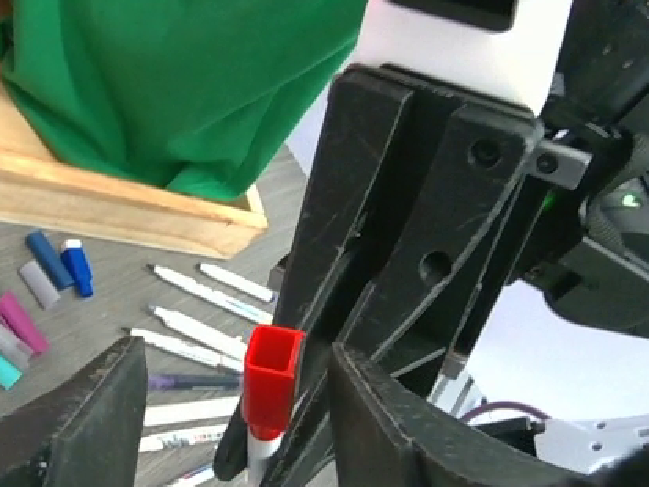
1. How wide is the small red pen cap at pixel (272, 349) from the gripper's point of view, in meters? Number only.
0.012
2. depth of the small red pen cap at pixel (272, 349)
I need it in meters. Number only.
0.141
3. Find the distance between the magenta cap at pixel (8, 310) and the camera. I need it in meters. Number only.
0.360
